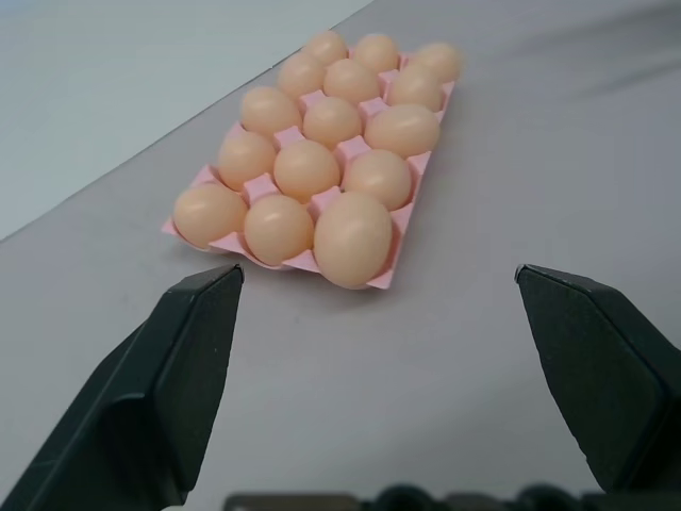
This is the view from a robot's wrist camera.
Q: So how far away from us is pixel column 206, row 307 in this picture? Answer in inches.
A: about 3 in
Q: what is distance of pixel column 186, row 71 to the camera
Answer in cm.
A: about 39 cm
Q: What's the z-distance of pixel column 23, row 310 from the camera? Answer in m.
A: about 0.24 m
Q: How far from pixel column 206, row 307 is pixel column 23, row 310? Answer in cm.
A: about 23 cm
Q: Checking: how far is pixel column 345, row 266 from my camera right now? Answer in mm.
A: about 202 mm
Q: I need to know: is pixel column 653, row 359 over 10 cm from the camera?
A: no
